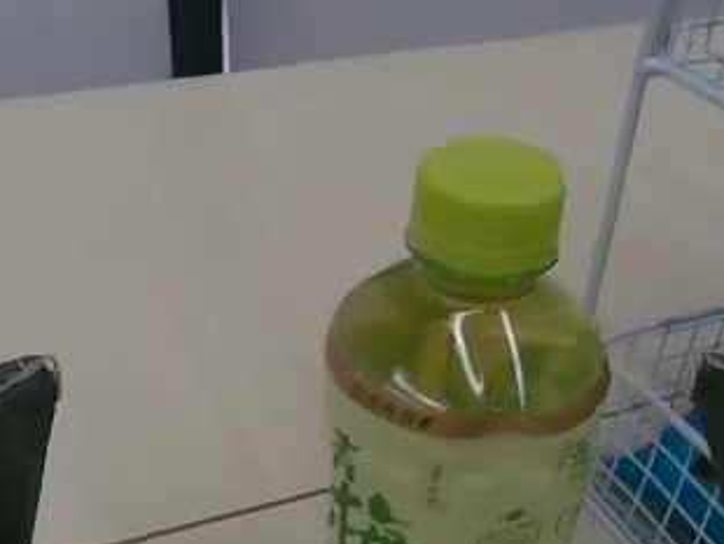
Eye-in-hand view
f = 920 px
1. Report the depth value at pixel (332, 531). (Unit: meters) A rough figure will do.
It's roughly 0.22 m from the lens.
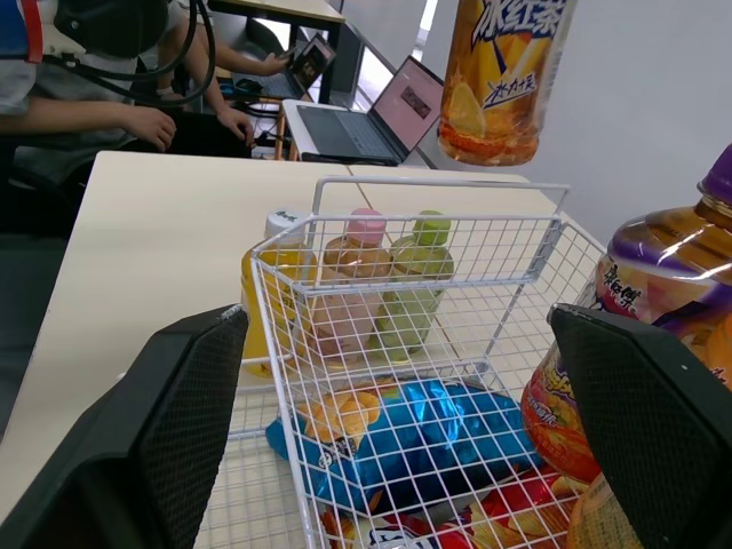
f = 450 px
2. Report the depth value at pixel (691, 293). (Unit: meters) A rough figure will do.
It's roughly 0.16 m from the lens.
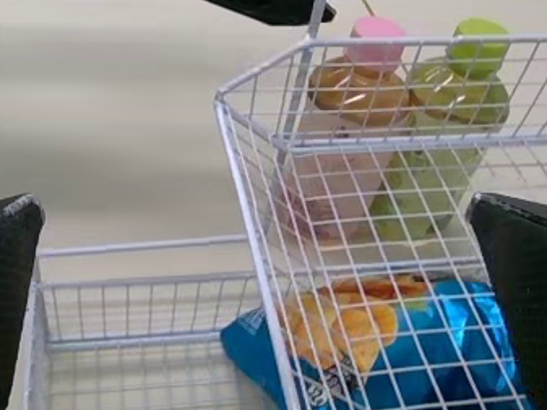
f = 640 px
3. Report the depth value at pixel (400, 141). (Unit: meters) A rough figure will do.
It's roughly 0.31 m from the lens.
